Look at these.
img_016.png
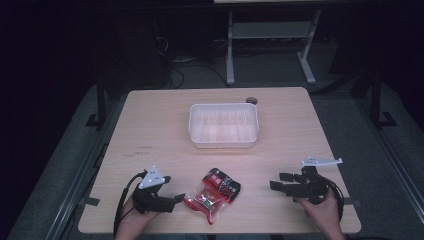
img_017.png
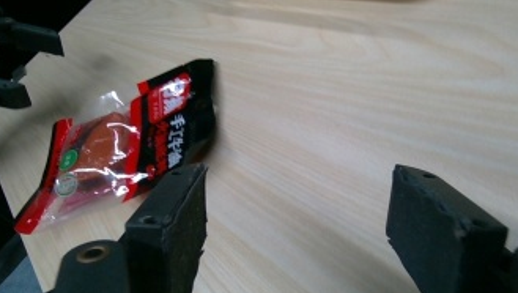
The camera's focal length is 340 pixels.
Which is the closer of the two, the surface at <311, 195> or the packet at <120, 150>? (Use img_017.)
The surface at <311, 195>
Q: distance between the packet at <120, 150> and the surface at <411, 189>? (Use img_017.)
8.1 in
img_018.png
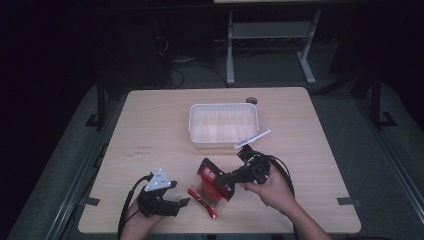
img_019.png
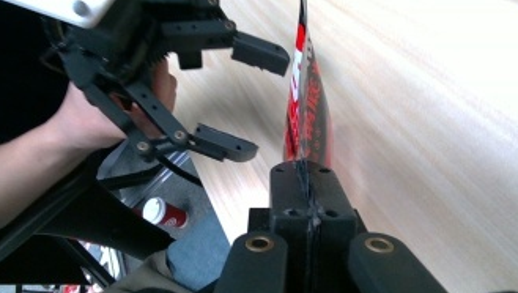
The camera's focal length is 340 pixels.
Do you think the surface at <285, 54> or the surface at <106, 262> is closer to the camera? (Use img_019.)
The surface at <285, 54>
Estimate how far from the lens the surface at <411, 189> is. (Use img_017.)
3.4 in
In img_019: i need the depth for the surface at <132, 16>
8.5 in
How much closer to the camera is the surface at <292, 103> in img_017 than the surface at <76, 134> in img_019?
2.7 in
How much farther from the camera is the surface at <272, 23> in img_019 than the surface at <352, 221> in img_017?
7.5 in
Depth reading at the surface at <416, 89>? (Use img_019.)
9.0 in
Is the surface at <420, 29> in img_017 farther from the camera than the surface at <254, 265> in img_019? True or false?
True
